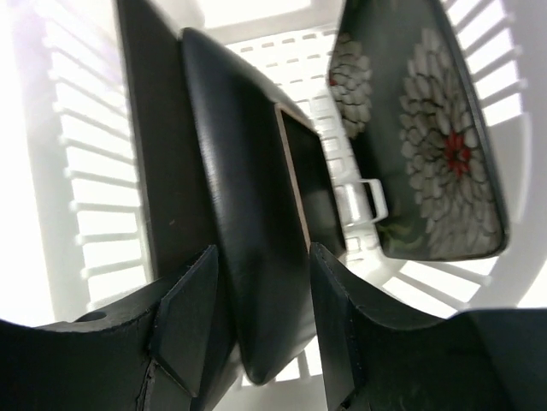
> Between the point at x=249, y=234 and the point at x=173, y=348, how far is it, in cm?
7.7 centimetres
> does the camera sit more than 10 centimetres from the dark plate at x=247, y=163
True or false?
true
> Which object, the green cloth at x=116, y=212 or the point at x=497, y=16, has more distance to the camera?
green cloth not found
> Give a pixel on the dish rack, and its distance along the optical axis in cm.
x=72, y=170, 21.9 centimetres
